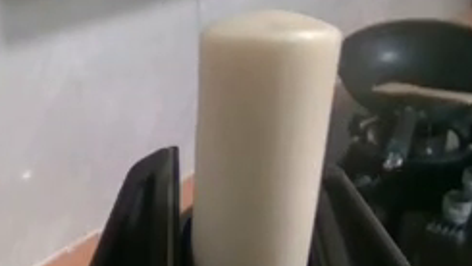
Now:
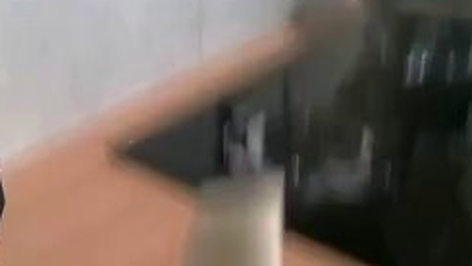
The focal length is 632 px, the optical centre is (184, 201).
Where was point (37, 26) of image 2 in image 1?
[63, 143]
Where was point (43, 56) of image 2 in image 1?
[69, 168]
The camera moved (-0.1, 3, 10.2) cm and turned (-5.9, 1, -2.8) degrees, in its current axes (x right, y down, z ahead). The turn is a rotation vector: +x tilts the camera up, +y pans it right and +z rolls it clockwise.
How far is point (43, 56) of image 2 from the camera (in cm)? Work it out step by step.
In image 1: (69, 168)
Lens distortion: small
Without the rotation = (69, 168) rotated by (5.9, -1, 2.8) degrees = (60, 96)
Shift in y = 96 - 56 = 40 px
Pixels from centre = 96 - 201 = -105 px
Depth = (focal length * move down - pixels from centre * move ahead) / shift = (632 * 3 - (-105) * 10.2) / 40 = (1896 - (-1071)) / 40 = 2967 / 40 = 74.2 cm
